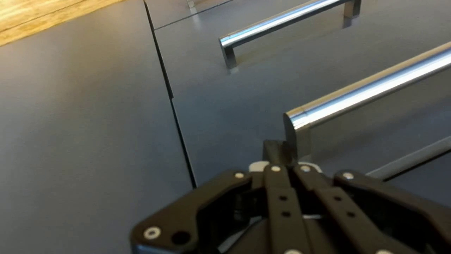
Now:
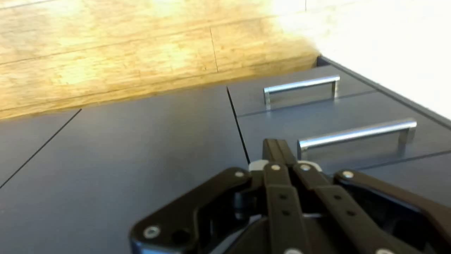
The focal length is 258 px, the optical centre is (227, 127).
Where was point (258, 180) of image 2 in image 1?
on the gripper
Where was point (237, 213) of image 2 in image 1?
on the gripper
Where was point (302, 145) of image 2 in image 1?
[225, 44]
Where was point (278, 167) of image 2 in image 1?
on the gripper
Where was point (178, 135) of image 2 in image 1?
[83, 67]
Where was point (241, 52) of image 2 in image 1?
out of view
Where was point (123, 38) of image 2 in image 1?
out of view
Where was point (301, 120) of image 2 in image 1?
[231, 17]
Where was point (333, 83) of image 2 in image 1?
out of view
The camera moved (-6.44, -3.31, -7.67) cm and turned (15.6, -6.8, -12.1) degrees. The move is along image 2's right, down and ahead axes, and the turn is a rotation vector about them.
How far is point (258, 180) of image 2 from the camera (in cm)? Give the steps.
Same point in image 1: it moves with the camera, so can't triangulate
Depth by eye ≈ 12.4 cm
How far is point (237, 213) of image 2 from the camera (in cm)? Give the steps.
Same point in image 1: it moves with the camera, so can't triangulate
Depth by eye ≈ 12.3 cm
